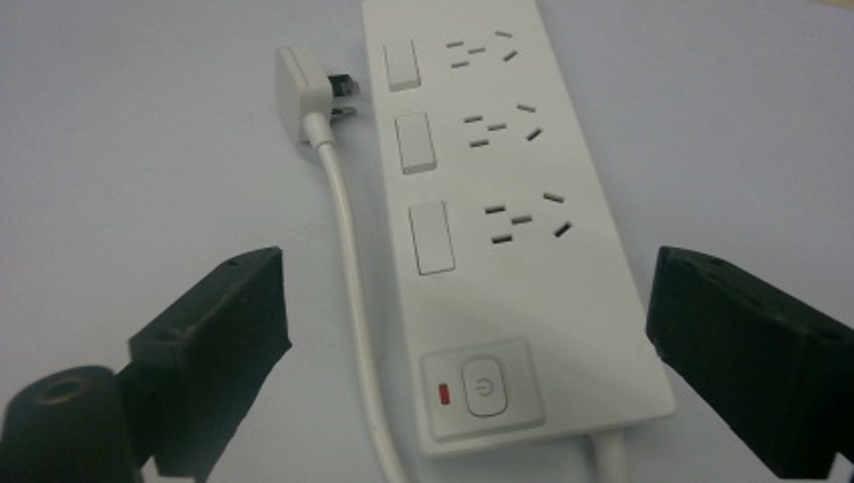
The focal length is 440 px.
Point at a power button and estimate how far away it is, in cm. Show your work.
Location: (482, 369)
Opposite edges: (478, 358), (490, 415)
Apparent size = √((490 - 478)² + (415 - 358)²) = 58 px
Actual size ≈ 1.8 cm
Depth = focal length × actual size / apparent size = 440 × 1.8 / 58 = 13.7 cm
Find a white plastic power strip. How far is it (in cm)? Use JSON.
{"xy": [534, 367], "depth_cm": 14.7}
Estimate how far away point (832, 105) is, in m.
0.199
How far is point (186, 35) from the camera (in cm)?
26.3
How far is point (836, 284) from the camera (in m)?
0.170
